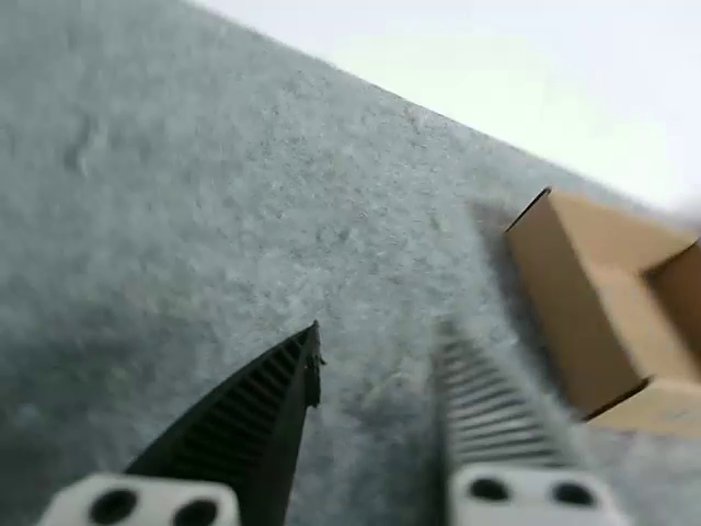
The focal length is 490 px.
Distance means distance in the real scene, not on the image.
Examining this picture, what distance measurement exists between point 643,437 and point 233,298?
248 millimetres

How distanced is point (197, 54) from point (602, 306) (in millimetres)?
315

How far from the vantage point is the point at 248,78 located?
0.364m

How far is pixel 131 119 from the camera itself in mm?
283

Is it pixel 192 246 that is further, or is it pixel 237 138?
pixel 237 138

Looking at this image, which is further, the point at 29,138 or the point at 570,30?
the point at 570,30

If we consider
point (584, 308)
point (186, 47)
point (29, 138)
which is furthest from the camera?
point (186, 47)

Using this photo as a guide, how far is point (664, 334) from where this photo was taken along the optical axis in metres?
0.375

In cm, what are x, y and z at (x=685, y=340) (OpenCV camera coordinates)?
(25.8, 6.0, 38.1)

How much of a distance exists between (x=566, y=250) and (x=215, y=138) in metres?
0.232

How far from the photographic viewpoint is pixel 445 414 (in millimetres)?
98

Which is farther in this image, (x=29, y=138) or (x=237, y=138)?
(x=237, y=138)

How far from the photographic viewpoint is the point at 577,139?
0.483 metres

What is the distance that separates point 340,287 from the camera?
0.269 meters

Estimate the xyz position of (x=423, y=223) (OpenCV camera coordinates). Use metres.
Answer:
(0.051, -0.027, 0.341)

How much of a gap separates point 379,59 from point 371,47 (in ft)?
0.040

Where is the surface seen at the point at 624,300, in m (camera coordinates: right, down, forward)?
(0.212, 0.029, 0.383)

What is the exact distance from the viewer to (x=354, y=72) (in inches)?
17.42

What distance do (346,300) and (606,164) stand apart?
373mm

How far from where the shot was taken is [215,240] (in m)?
0.253

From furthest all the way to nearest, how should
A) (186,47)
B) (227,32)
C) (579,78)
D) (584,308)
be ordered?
(579,78) → (227,32) → (186,47) → (584,308)

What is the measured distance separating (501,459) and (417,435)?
14.9cm

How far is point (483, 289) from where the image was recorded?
322 mm
